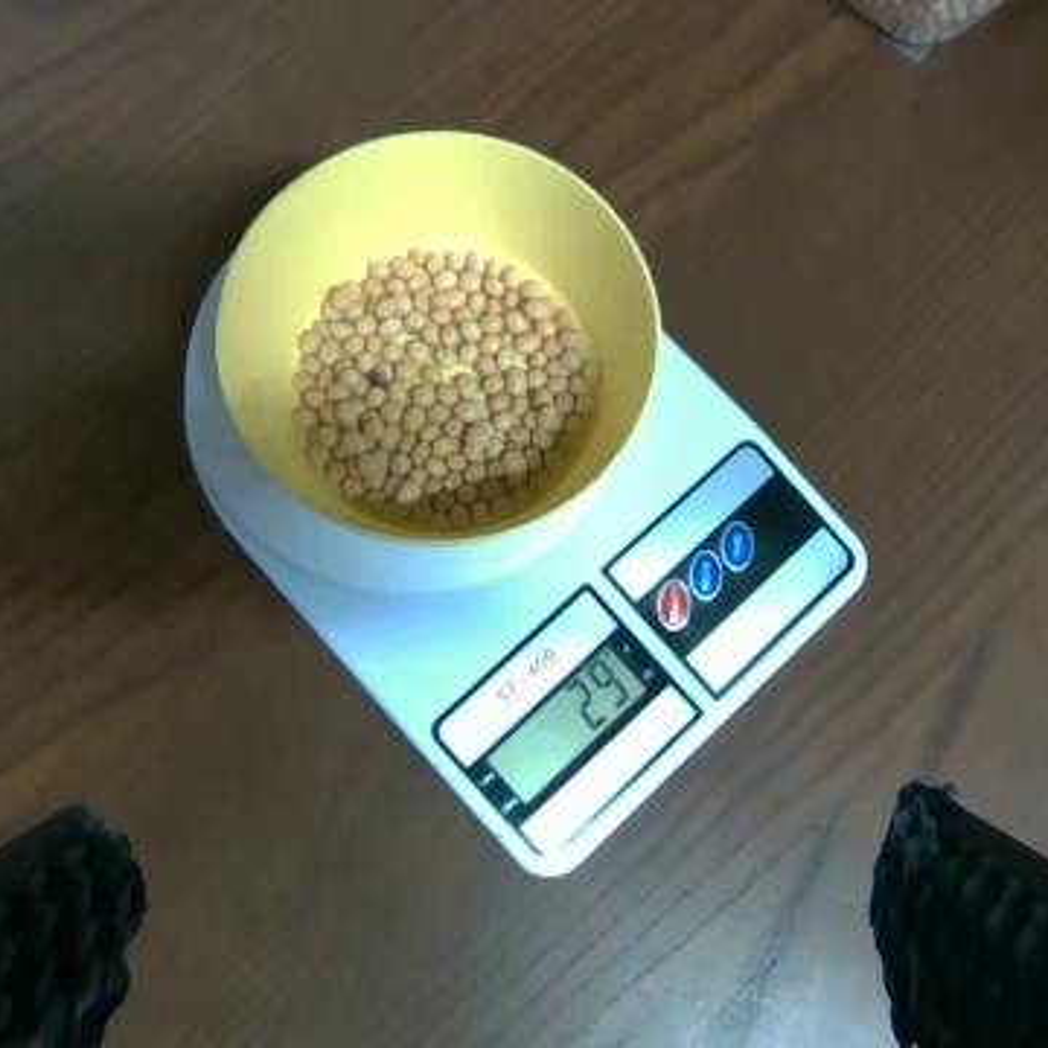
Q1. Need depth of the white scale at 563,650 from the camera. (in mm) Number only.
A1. 297

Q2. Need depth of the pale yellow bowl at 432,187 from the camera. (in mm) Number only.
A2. 281

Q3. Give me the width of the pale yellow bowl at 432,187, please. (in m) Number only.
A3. 0.12

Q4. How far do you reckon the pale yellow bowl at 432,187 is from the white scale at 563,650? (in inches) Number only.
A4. 6

